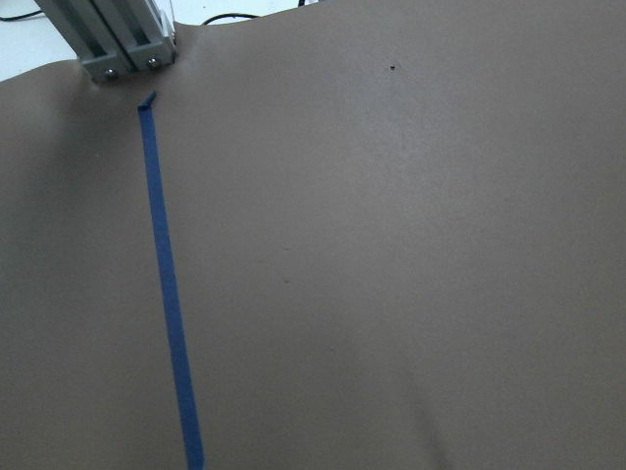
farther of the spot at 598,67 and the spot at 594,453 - the spot at 598,67
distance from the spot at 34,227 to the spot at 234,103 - 6.4 inches
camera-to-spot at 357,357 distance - 10.6 inches
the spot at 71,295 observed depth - 11.7 inches
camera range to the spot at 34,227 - 12.4 inches
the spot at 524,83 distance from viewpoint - 12.7 inches
